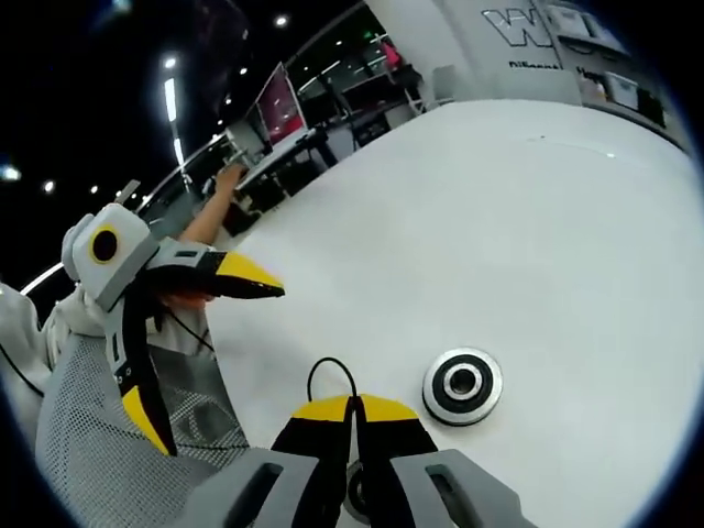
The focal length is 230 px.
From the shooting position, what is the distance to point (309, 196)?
46.8cm

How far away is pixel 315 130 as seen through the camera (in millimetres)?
525

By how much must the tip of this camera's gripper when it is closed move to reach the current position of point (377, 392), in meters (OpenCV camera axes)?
(0.010, 0.010, 0.008)

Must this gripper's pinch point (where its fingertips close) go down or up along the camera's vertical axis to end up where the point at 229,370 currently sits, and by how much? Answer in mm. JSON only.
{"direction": "down", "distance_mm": 35}

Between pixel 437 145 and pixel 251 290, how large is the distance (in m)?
0.435

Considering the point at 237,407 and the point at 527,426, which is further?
the point at 237,407

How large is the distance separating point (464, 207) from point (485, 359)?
0.575 ft

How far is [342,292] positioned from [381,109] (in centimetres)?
223.0

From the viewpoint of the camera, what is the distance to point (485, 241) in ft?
0.581

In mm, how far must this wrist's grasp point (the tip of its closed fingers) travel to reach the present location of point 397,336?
46

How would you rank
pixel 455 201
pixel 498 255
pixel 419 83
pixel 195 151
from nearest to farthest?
pixel 498 255 < pixel 455 201 < pixel 419 83 < pixel 195 151

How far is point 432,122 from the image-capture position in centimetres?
55.5

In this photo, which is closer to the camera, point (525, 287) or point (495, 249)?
point (525, 287)

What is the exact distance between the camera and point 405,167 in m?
0.361

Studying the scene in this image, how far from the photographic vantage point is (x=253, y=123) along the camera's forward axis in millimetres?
3255

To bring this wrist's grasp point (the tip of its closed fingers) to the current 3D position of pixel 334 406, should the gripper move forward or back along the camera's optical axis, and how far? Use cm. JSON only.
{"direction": "back", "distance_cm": 4.0}

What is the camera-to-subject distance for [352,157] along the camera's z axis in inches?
22.20

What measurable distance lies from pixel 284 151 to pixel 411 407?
1.973 feet

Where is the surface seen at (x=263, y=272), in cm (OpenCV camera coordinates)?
(-5.7, -0.4, 13.7)

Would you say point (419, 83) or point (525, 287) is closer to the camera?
point (525, 287)

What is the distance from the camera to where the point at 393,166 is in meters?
0.389

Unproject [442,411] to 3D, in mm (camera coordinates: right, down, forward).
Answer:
(42, 64, 93)

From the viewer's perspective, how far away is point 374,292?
7.73 inches

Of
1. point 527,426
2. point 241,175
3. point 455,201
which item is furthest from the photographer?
point 241,175

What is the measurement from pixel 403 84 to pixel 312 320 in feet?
8.365

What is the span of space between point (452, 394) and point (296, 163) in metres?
2.866

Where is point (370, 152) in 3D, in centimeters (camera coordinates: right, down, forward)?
(3.9, -32.4, 53.4)
